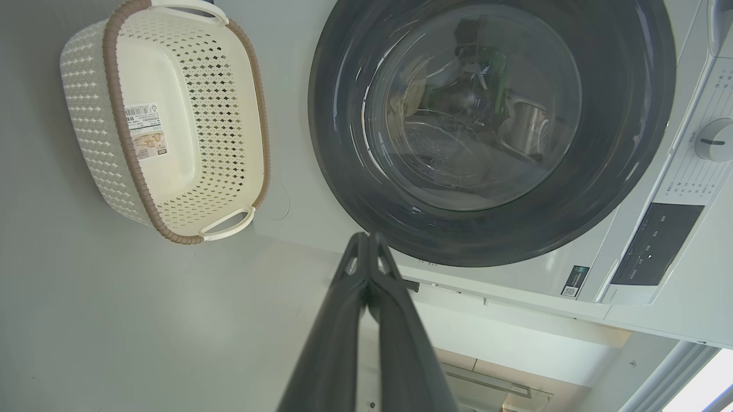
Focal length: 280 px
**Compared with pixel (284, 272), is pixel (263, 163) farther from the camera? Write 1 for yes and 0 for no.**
0

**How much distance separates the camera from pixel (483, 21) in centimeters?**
37.9 cm

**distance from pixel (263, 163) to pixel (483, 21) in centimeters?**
40.4 cm

